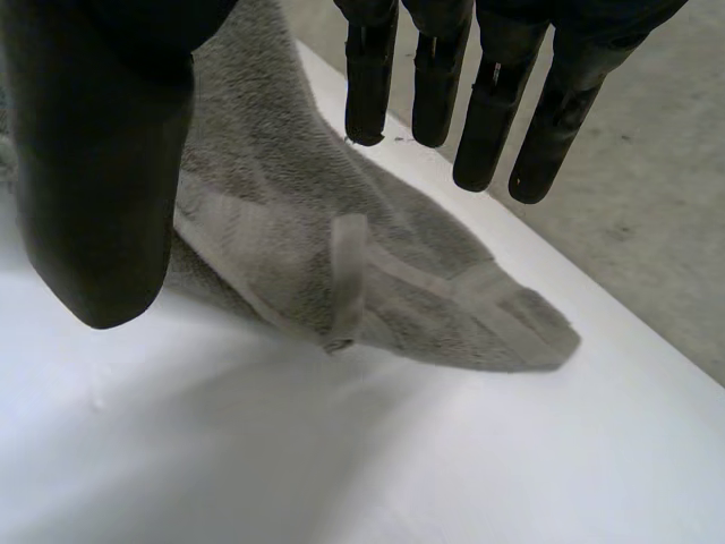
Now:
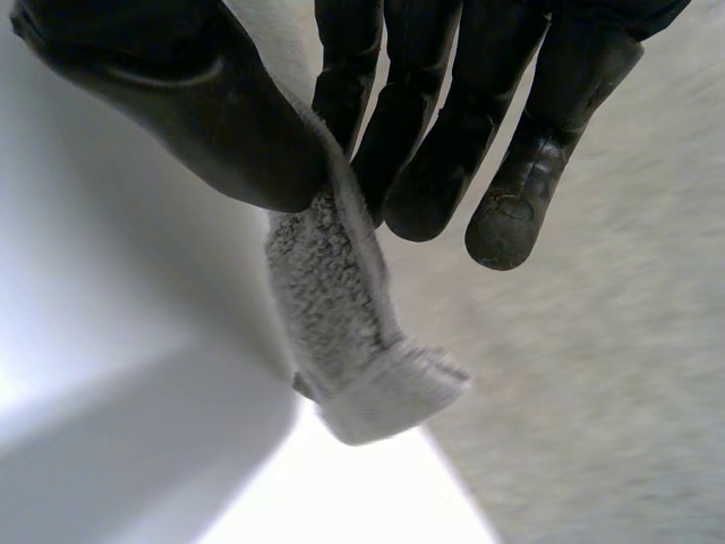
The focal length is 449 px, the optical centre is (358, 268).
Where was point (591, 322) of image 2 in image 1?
out of view
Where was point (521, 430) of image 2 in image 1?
out of view
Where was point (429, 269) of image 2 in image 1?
[686, 207]
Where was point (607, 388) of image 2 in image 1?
out of view
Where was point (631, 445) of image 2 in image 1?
out of view
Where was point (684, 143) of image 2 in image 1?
out of view
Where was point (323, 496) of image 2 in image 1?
[685, 454]
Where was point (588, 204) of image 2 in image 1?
out of view
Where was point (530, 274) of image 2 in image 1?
out of view
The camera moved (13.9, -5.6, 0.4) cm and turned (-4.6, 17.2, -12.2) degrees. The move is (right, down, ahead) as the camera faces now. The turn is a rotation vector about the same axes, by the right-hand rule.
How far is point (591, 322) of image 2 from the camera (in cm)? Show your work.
Match in image 1: out of view, so can't triangulate
Depth by eye ≈ 56.8 cm
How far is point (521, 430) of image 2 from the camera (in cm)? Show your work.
Match in image 1: out of view, so can't triangulate
Depth by eye ≈ 61.5 cm
